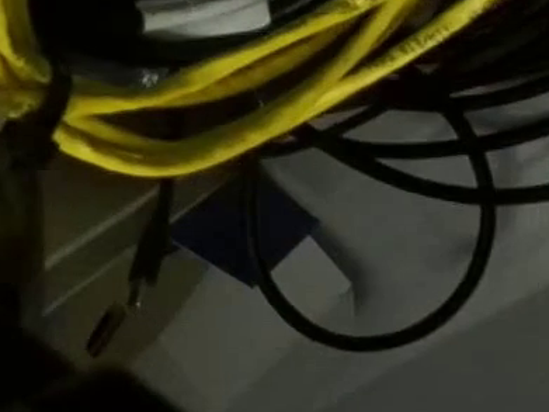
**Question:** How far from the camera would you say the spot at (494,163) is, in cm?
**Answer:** About 36cm

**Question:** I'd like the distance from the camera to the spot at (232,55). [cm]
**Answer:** About 25cm

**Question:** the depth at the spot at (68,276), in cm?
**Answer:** About 26cm

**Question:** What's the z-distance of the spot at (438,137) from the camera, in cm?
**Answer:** About 35cm

